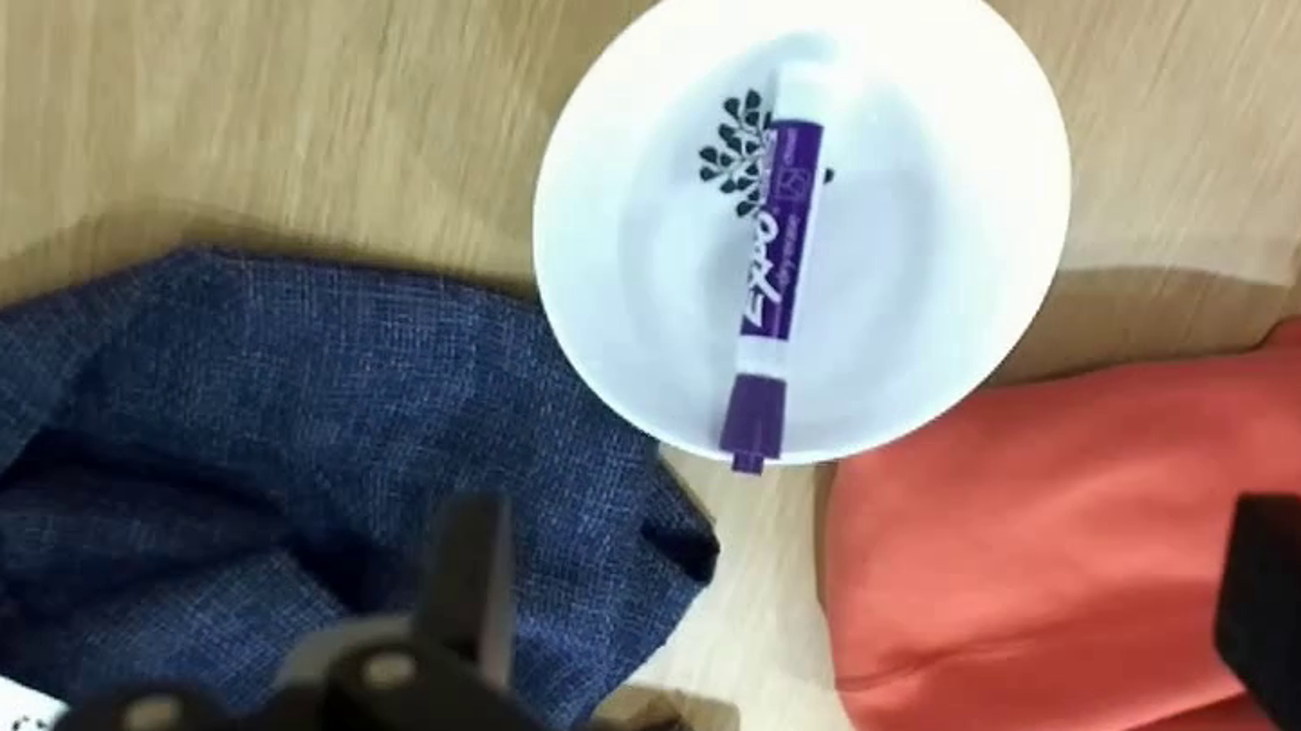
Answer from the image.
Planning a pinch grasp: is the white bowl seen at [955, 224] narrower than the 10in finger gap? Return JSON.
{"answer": true}
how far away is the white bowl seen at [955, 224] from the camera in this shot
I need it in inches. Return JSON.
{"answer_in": 15.5}
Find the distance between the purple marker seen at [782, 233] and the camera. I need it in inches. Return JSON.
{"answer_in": 14.4}
